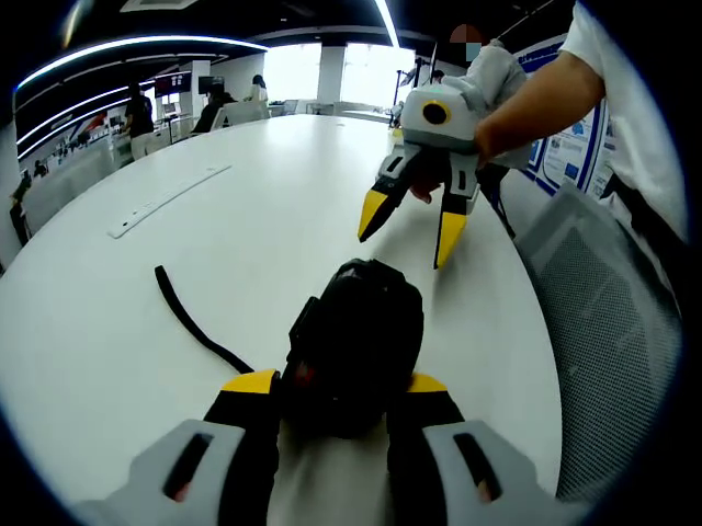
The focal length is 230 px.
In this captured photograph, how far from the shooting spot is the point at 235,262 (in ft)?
0.690

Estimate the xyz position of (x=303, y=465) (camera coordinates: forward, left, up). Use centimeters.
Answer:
(9.4, 2.2, -11.2)

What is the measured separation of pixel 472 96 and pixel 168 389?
0.357 metres

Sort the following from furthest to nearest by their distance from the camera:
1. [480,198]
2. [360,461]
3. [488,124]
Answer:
1. [480,198]
2. [488,124]
3. [360,461]

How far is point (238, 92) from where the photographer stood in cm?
418.9

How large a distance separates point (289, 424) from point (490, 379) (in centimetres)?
15.4

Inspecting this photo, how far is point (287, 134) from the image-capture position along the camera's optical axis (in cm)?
76.4

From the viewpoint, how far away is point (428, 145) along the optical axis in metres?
0.207

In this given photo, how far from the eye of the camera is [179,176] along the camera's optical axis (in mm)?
386

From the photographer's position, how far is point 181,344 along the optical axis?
0.137 m

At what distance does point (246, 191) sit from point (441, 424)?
1.237 ft

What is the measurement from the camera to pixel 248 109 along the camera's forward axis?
1.189 m

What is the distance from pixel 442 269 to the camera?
0.238m

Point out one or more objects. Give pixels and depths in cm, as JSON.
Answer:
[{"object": "black tape measure", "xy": [357, 341], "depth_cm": 7.8}, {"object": "table", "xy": [221, 252], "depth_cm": 21.9}]

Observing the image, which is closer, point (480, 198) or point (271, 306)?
point (271, 306)

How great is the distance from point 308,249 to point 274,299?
2.89 inches

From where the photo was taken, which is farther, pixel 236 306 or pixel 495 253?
pixel 495 253

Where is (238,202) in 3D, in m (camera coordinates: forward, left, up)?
(0.305, 0.153, 0.098)
